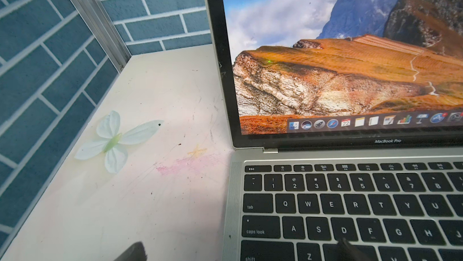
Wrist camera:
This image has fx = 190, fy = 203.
the silver-grey laptop height off gripper centerline, wrist view = up 3 inches
fingertips to the silver-grey laptop along approach axis = 3 inches
L/R of the silver-grey laptop w.r.t. gripper = right
